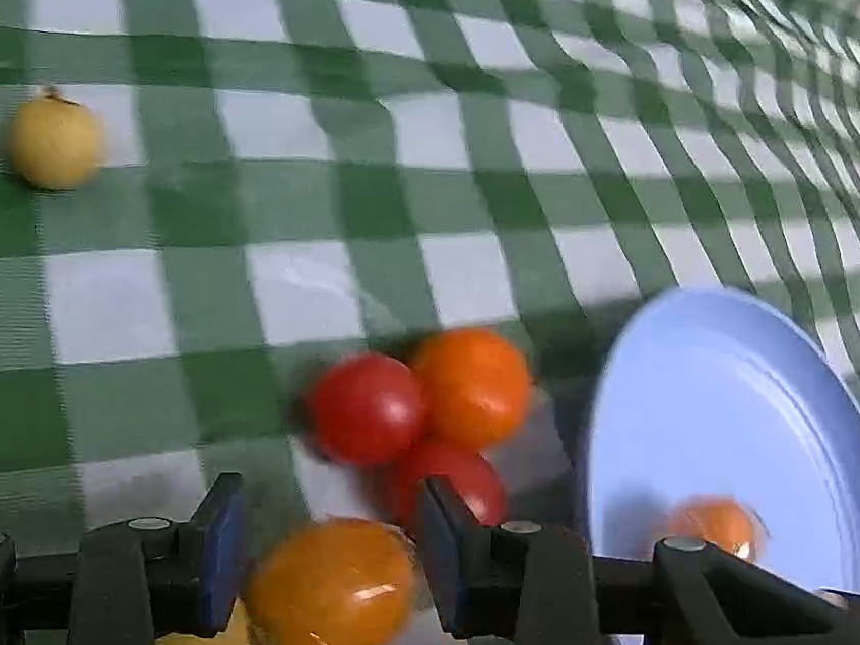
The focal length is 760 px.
Input: If the plastic-wrapped orange fruit at (328,596) were pushed sideways until it fit snugly against the small yellow fruit at (52,133), which way would it travel in the photo, right or left?
Output: left
Input: To widen the gap between the small yellow fruit at (52,133) and the reddish fruit at (368,403) by nudging only the reddish fruit at (368,403), which side of the reddish fruit at (368,403) do you touch, right or left, in the camera's view?
Output: left
